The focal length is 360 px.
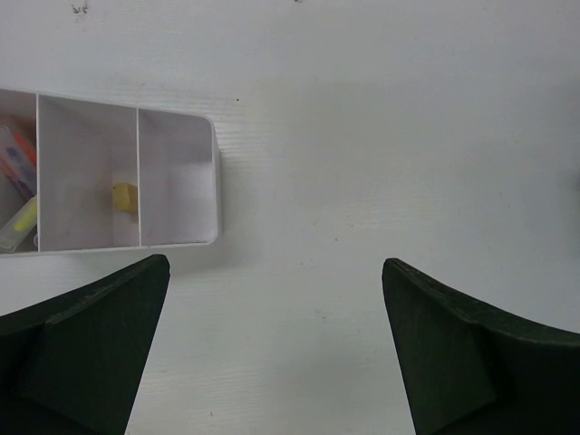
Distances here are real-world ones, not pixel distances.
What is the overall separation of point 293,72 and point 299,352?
0.861 feet

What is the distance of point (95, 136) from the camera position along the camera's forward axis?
0.26 m

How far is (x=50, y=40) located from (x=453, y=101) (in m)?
0.38

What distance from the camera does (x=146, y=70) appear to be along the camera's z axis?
320 mm

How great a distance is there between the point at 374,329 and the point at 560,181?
0.808 ft

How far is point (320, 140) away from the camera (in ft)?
1.10

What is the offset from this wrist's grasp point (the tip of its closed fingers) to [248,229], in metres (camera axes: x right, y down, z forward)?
(-0.028, -0.011, 0.174)

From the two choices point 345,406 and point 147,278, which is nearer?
point 147,278

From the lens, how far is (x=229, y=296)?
319 mm

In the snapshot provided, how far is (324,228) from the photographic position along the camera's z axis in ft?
1.09

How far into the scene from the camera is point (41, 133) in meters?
0.20

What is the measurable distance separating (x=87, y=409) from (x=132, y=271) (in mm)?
44

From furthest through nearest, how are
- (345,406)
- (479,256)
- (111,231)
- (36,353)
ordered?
(479,256) → (345,406) → (111,231) → (36,353)

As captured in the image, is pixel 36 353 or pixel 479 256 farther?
pixel 479 256

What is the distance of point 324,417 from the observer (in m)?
0.32

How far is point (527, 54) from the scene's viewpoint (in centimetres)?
36.3

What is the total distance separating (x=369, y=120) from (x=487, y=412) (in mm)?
304

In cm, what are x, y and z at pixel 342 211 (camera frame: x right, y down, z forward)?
(5.3, -1.1, 33.4)

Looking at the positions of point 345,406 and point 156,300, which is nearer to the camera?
point 156,300

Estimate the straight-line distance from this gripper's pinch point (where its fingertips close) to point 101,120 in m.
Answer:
0.17

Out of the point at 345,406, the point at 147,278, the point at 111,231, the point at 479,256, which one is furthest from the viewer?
the point at 479,256

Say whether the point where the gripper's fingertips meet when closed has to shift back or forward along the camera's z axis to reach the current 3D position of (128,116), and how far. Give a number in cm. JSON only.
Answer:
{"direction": "forward", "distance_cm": 9.0}

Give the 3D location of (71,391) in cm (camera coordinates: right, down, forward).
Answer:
(-5.2, 4.0, 8.4)

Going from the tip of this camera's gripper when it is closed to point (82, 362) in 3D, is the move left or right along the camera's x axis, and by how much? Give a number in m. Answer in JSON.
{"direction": "left", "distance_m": 0.046}

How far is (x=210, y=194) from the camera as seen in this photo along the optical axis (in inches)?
12.51

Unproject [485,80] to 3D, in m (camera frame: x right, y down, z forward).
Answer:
(0.203, -0.146, 0.356)

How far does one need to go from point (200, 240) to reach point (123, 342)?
0.21 m
